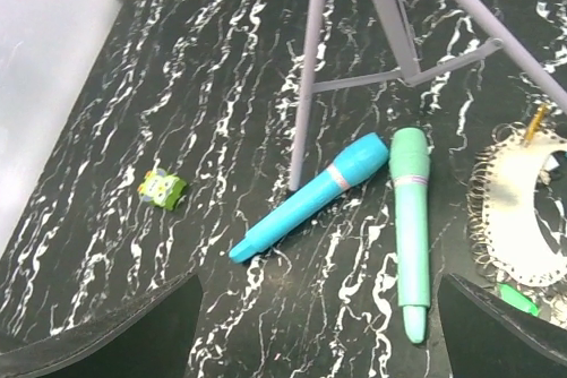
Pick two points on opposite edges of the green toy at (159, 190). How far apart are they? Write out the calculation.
Real span ≈ 4.9 cm
Opposite edges: (153, 203), (168, 174)
Apparent span = sqrt((168 - 153)^2 + (203 - 174)^2) = 33 px
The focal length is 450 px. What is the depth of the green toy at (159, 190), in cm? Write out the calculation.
Distance from the camera = focal length * real span / apparent span = 450 * 4.9 / 33 = 66.8 cm
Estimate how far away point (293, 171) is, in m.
0.533
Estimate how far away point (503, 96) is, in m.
0.515
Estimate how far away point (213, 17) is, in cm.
79.3
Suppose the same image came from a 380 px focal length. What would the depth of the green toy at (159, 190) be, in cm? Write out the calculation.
Distance from the camera = focal length * real span / apparent span = 380 * 4.9 / 33 = 56.4 cm
